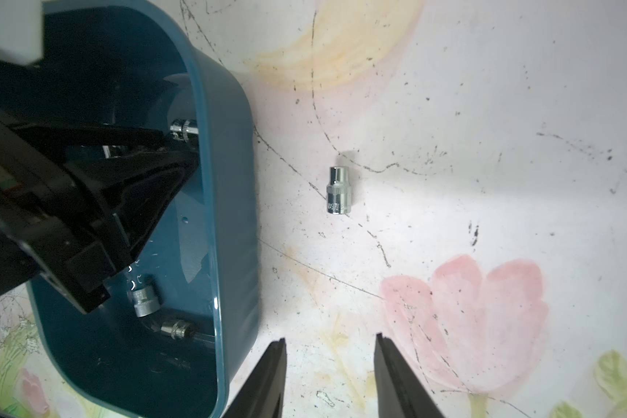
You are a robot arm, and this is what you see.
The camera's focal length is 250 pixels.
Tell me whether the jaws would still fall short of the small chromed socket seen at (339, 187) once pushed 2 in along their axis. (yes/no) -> yes
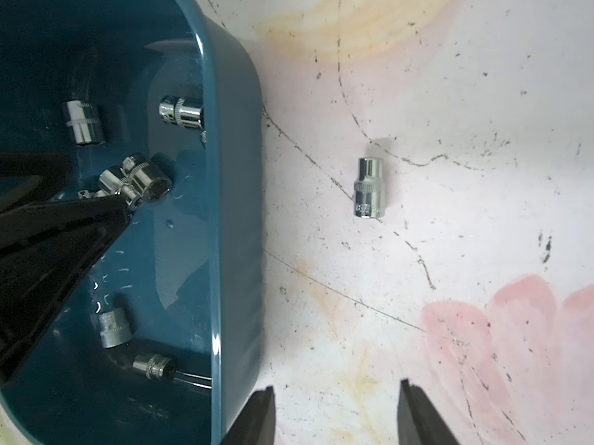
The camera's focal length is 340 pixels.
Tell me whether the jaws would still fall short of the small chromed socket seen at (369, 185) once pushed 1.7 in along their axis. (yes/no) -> yes
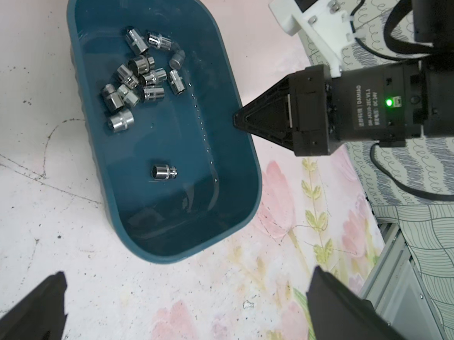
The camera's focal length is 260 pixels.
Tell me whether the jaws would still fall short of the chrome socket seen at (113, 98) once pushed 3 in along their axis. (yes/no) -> yes
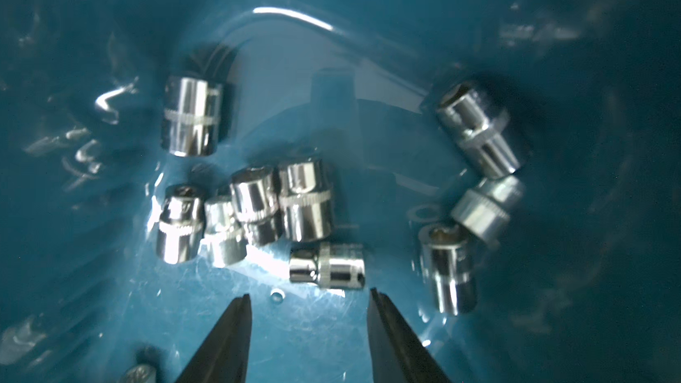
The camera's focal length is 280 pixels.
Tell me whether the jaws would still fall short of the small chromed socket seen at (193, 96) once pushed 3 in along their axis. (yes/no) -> no
